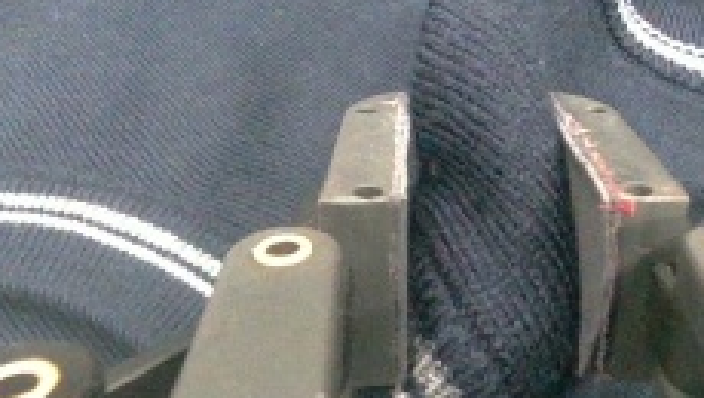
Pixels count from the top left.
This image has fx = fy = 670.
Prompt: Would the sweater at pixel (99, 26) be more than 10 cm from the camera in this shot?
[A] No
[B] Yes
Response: B

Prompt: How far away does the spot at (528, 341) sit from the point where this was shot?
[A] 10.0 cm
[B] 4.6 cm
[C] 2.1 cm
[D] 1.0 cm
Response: A

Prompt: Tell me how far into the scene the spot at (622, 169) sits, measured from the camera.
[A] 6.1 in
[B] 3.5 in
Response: B

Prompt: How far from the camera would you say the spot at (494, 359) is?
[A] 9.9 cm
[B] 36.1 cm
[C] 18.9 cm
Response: A

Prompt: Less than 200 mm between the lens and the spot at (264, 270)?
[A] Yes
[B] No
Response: A

